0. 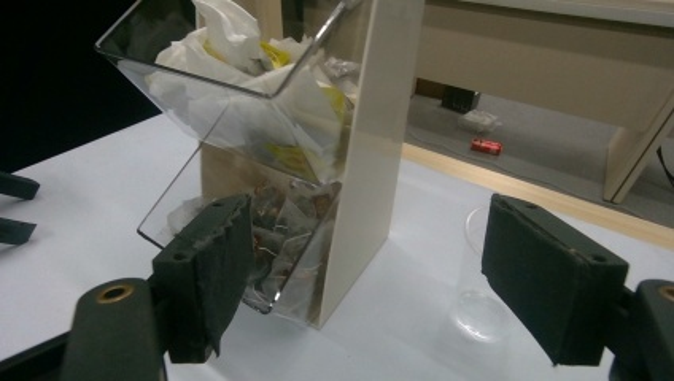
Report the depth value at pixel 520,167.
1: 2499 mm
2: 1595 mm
2
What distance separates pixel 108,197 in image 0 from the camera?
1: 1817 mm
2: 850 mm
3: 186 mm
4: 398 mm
4
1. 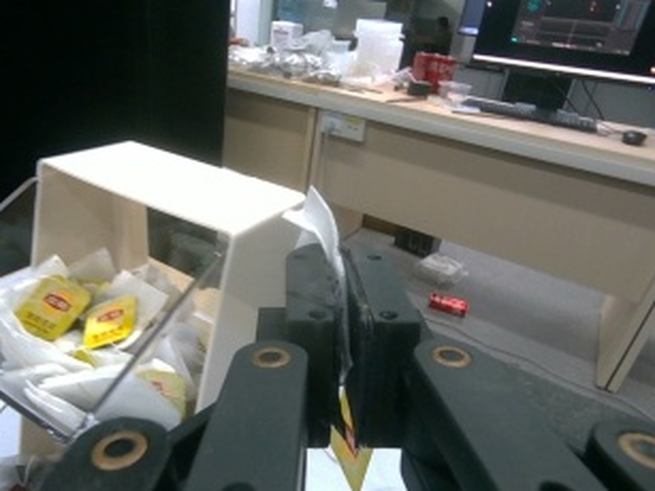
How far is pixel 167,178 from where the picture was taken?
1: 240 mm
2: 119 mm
1
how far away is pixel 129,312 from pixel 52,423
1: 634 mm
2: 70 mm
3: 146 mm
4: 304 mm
2
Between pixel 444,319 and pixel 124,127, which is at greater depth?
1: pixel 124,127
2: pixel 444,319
2
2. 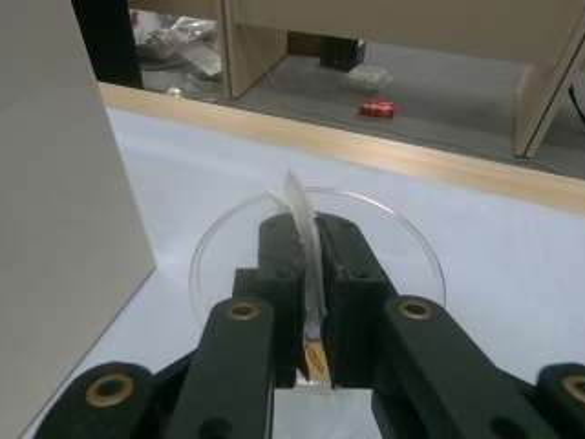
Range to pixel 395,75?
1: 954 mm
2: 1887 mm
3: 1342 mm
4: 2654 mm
2
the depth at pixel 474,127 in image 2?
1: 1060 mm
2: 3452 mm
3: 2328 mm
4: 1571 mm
4
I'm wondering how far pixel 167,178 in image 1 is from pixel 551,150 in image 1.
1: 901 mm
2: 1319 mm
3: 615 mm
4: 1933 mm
2
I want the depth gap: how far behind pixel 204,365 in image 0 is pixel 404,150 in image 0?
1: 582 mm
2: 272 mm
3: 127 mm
2
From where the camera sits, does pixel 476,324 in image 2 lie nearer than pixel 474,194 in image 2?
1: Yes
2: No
1
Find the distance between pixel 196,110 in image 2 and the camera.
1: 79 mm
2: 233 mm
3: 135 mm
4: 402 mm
4
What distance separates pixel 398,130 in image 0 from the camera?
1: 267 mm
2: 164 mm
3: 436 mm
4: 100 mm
1
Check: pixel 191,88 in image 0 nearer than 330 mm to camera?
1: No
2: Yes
2
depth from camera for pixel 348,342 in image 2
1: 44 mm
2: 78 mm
2
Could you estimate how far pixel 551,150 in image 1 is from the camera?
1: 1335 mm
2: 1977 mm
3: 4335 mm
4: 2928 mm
1
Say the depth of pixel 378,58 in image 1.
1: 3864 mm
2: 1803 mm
2
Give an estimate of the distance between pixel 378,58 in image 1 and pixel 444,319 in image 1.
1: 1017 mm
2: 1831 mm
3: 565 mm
1
